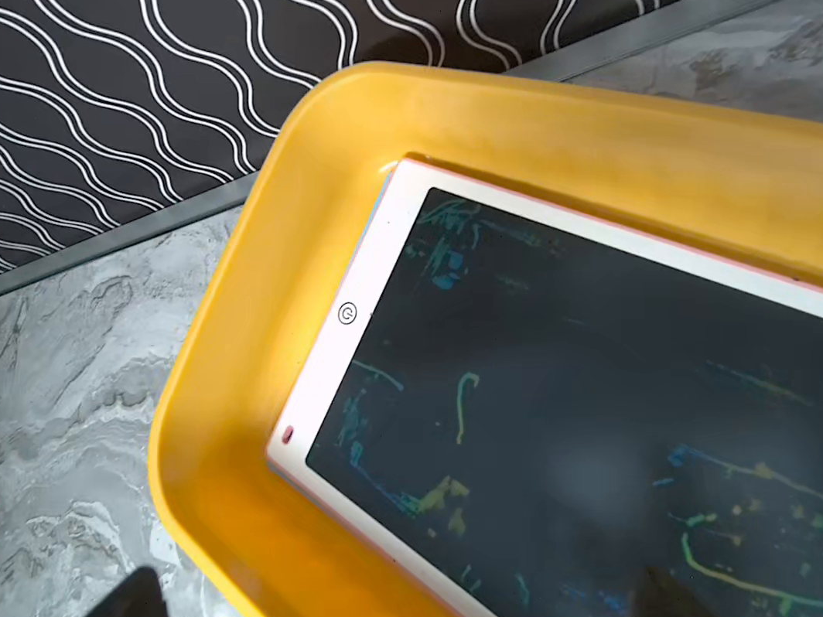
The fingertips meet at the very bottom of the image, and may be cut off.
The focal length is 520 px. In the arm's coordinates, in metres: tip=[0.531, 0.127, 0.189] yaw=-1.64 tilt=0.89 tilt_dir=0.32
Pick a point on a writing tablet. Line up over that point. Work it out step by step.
Writing tablet: at (606, 429)
Spot straight below the gripper: (558, 545)
Error right in the picture ≈ 0.025 m
Error up in the picture ≈ 0.046 m
Picture right, in the arm's axes = (cos(yaw), sin(yaw)) = (cos(-1.64), sin(-1.64)) = (-0.069, -0.998)
Picture up, in the arm's axes = (-sin(yaw), cos(yaw)) = (0.998, -0.069)
Move = error right × picture right + error up × picture up = 0.025 × (-0.069, -0.998) + 0.046 × (0.998, -0.069) = (0.044, -0.028) m
New position = tip + move = (0.531, 0.127) + (0.044, -0.028) = (0.575, 0.099) m
Length of the move = √(0.044² + (-0.028)²) = 0.052 m
Lined up before moving (within 0.02 m)? 0.052 ≥ 0.02, so no
